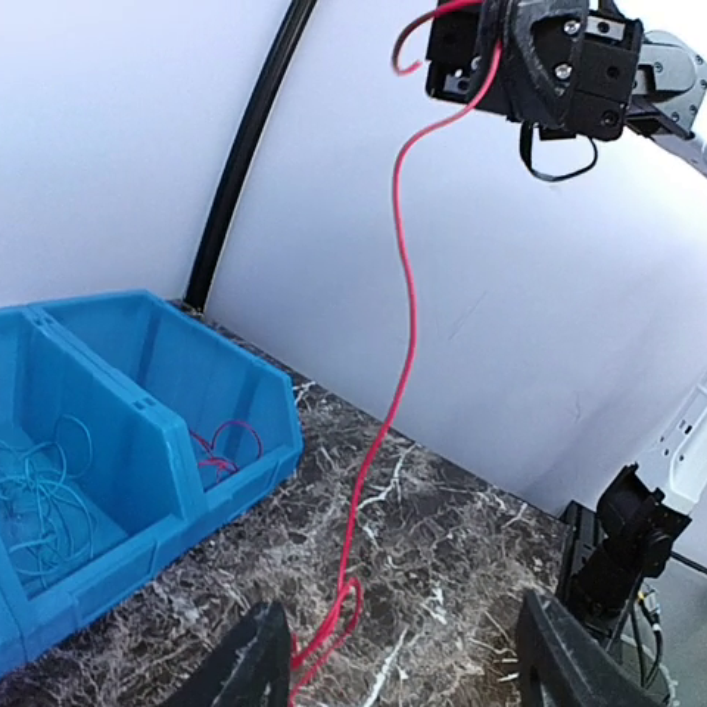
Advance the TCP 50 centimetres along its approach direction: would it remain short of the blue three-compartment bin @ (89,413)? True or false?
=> false
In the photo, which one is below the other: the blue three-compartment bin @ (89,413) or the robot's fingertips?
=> the robot's fingertips
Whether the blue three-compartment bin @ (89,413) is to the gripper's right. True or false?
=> false
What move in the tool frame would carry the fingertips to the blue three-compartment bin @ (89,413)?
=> left 22.7 centimetres, down 8.4 centimetres, forward 21.6 centimetres
